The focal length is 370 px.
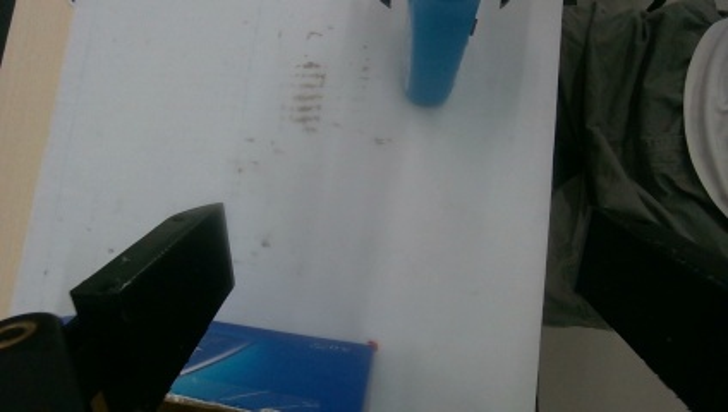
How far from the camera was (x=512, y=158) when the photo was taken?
0.347m

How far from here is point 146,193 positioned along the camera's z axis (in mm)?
366

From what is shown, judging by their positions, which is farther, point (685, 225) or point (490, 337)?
point (685, 225)

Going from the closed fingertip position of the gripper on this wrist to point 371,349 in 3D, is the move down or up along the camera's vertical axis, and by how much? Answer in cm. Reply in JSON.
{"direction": "down", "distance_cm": 11.6}

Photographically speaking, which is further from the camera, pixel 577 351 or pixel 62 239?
pixel 577 351

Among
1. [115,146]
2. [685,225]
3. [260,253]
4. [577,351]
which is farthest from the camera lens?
[577,351]

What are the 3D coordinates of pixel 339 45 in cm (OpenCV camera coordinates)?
(-2.5, -16.1, 37.2)

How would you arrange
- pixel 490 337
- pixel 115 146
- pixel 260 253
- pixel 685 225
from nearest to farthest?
pixel 490 337, pixel 260 253, pixel 115 146, pixel 685 225

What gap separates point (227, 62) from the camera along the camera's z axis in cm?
37.7

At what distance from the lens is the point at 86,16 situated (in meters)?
0.394

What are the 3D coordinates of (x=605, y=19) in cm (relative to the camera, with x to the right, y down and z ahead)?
(31.4, -24.4, 48.2)

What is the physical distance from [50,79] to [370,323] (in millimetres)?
423

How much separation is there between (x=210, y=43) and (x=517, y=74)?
1.015 ft

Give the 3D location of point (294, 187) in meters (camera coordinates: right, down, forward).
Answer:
(-0.067, -0.018, 0.357)

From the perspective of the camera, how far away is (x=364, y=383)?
239 mm

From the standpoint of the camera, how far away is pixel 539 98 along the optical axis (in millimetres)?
353

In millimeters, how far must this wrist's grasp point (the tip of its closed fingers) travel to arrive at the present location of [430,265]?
237

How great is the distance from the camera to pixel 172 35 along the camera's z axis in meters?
0.385

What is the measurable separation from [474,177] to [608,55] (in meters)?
0.297

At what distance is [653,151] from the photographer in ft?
1.426

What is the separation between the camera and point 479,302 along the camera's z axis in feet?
1.094

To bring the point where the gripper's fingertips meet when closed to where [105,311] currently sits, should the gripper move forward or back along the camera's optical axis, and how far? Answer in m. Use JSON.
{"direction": "back", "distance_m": 0.054}

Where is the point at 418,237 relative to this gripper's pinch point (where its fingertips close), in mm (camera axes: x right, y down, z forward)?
(40, 21, 230)

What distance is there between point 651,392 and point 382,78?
1.096m

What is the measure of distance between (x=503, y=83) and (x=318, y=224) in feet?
0.730

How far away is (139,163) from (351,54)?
238 mm

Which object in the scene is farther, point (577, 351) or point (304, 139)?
point (577, 351)
